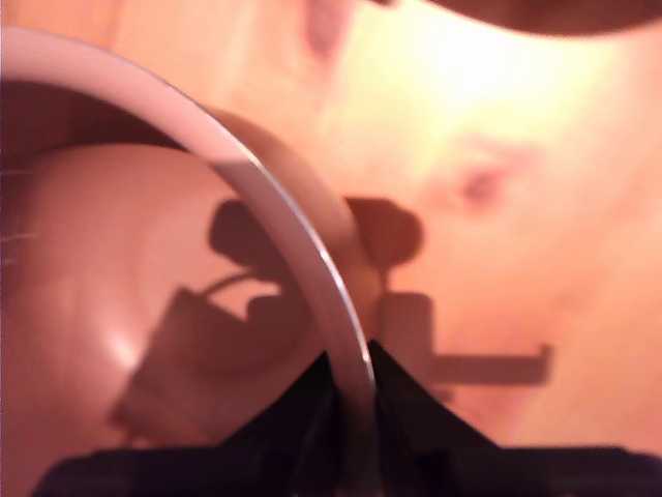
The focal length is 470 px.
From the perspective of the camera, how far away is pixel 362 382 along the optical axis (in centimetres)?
10.2

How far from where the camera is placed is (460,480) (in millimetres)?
53

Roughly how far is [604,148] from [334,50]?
0.397ft

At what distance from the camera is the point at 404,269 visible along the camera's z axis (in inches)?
8.72

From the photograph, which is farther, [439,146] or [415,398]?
[439,146]

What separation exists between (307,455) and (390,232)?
0.482 feet

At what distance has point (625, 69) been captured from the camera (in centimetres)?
18.8

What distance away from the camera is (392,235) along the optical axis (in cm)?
21.8

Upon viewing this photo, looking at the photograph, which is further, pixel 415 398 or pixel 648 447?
pixel 648 447

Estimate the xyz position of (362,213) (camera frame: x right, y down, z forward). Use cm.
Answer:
(1.3, -1.5, 21.7)

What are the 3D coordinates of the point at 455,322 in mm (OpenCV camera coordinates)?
(58, 36, 224)

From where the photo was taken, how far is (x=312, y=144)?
0.214m

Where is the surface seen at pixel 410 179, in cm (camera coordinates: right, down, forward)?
(3.4, -3.0, 21.1)

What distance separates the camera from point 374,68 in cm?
20.2

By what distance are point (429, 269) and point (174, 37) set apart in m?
0.158

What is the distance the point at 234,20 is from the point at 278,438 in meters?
0.186

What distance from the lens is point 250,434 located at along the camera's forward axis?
0.275ft

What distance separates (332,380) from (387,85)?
0.464ft

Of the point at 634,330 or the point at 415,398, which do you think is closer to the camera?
the point at 415,398

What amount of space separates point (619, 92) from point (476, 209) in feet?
0.236

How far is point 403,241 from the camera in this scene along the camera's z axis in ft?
0.716
